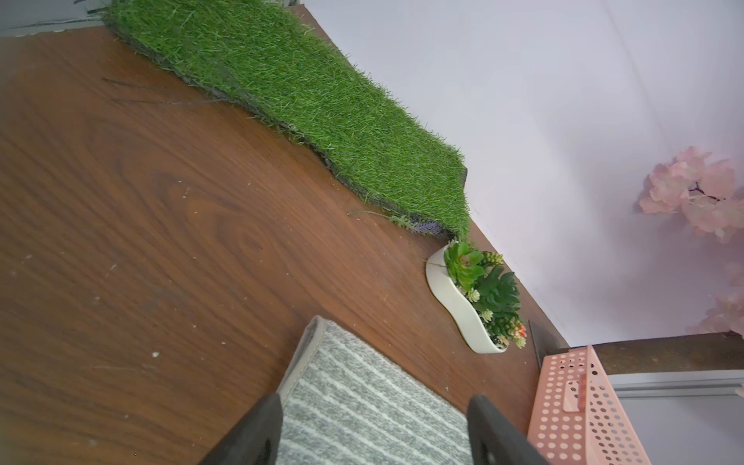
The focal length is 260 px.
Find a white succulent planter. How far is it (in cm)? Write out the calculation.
Pixel: (458, 305)
Edges: (432, 255), (487, 353)
Apparent size = sqrt((487 - 432)**2 + (353 - 255)**2) = 112 px
Physical size ~ 15.0 cm
Depth = focal length * physical size / apparent size = 260 * 15.0 / 112 = 34.8 cm
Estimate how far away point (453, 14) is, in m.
0.407
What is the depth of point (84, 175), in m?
0.179
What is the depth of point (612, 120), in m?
0.416
